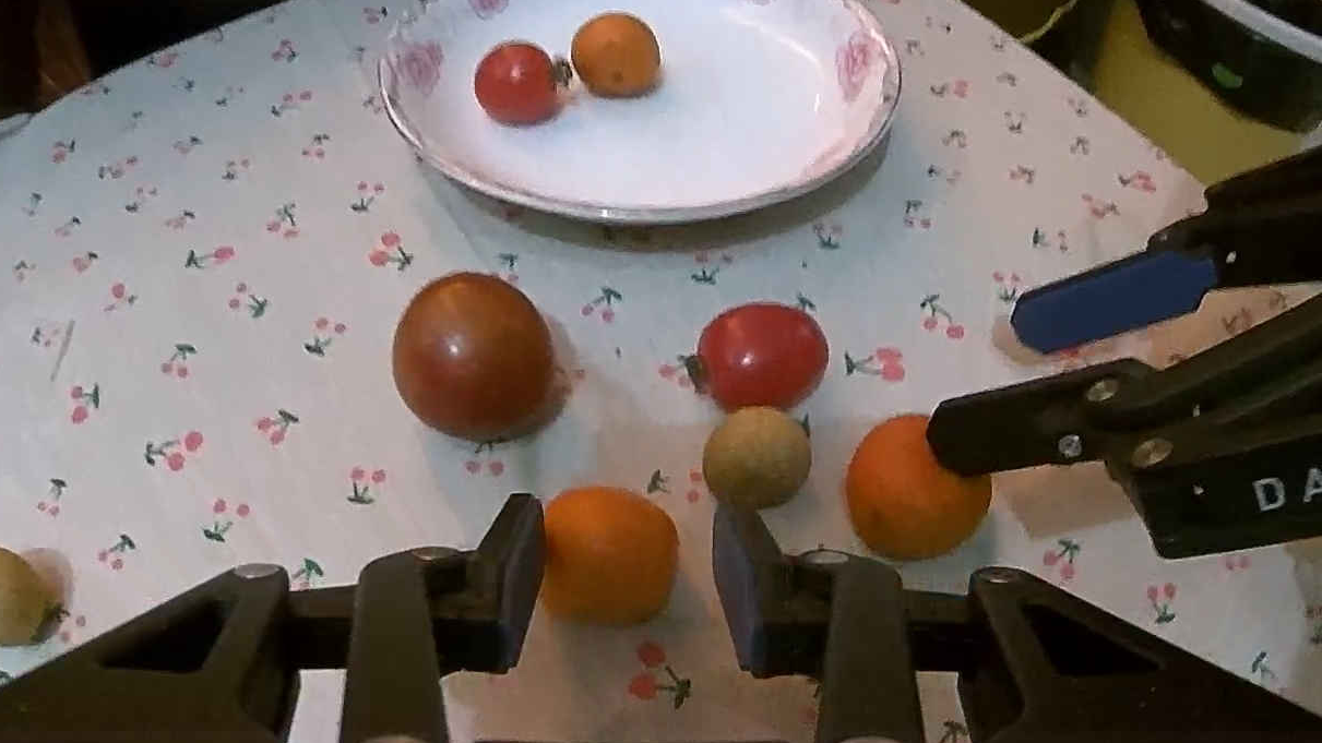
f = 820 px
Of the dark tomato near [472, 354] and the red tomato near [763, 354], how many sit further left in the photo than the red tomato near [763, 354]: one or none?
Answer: one
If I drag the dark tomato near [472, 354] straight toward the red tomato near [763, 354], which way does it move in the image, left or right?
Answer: right
